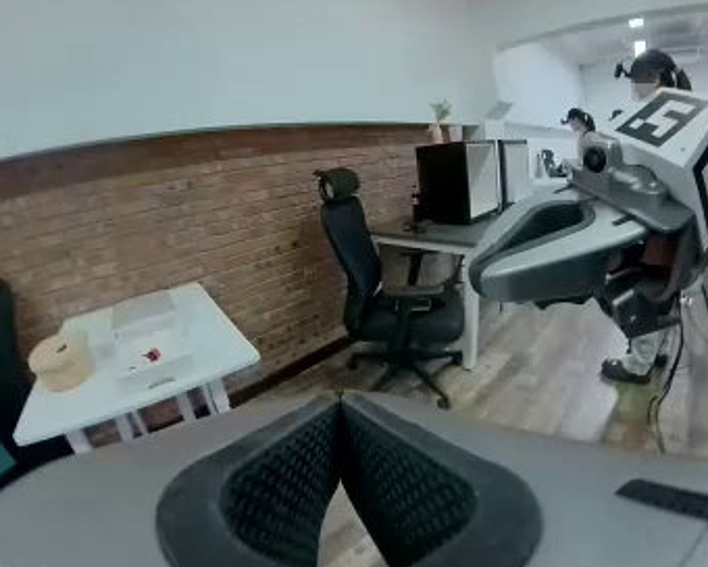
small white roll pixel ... no small white roll in view
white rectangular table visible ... yes
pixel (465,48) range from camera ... 2.37m
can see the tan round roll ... yes
